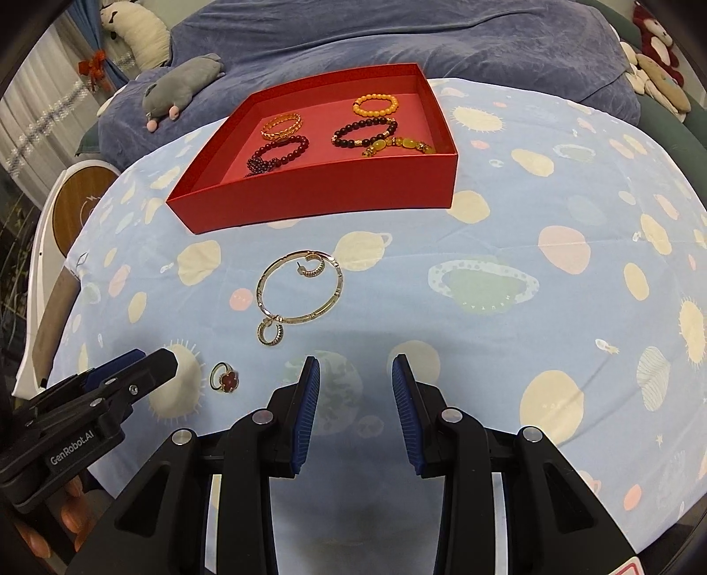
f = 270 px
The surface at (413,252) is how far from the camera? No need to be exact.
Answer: 18cm
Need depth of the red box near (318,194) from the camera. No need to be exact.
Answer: 19cm
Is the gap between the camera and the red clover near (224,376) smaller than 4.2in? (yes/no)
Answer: no
